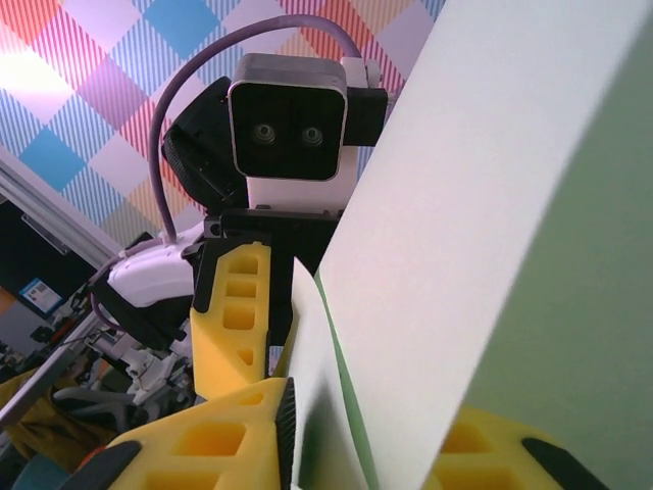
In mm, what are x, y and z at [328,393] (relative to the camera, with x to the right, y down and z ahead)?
(2, 35, 96)

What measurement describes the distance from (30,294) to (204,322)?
0.903 m

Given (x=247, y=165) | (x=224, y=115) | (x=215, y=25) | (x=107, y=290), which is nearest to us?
(x=247, y=165)

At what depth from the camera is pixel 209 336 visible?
12.8cm

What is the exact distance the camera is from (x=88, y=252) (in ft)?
2.622

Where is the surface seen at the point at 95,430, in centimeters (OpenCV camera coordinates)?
(-113.9, 92.5, 199.9)

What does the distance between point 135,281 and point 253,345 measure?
344mm

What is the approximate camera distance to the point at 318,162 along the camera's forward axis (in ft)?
0.538

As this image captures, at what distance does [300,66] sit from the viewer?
148mm

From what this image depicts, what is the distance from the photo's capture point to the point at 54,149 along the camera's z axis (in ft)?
2.342

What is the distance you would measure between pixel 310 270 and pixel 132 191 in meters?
0.670

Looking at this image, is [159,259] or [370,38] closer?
[159,259]

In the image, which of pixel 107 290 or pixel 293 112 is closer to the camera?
pixel 293 112

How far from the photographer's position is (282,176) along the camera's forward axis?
0.557 feet

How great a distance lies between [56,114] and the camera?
2.261 ft

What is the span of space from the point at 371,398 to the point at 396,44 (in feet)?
2.251

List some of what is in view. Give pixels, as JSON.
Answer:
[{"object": "paper", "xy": [490, 204]}]

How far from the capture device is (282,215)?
0.580 feet
